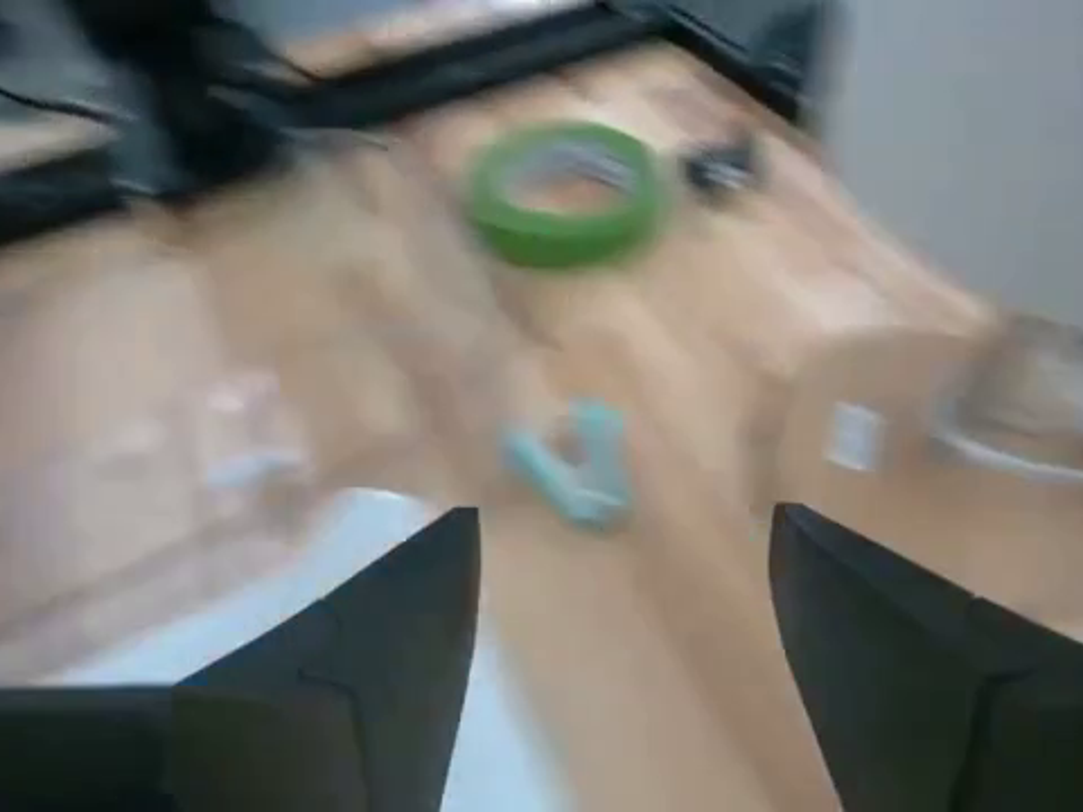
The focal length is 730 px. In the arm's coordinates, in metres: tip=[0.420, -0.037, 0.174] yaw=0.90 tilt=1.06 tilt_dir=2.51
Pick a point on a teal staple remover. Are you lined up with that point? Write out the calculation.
Teal staple remover: at (571, 474)
Where the gripper would land, going straight down: (631, 806)
Gap right in the picture ≈ -0.019 m
Gap up in the picture ≈ 0.132 m
Picture right, in the arm's axes = (cos(yaw), sin(yaw)) = (cos(0.90), sin(0.90)) = (0.622, 0.783)
Picture up, in the arm's axes = (-sin(yaw), cos(yaw)) = (-0.783, 0.622)
Move = gap right × picture right + gap up × picture up = -0.019 × (0.622, 0.783) + 0.132 × (-0.783, 0.622) = (-0.115, 0.067) m
Goal = tip + move = (0.420, -0.037) + (-0.115, 0.067) = (0.305, 0.030) m
Distance to move = √((-0.115)² + 0.067²) = 0.133 m
Lined up (within 0.02 m)? 0.133 ≥ 0.02, so no
